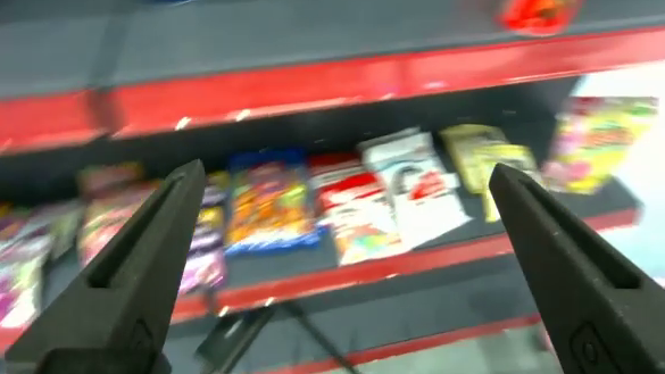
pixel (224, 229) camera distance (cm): 69.1
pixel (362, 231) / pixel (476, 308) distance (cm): 54.2
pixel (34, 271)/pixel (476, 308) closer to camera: pixel (34, 271)
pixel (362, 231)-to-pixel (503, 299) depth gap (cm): 35.2
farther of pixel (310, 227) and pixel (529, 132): pixel (529, 132)
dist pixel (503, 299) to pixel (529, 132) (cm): 46.4
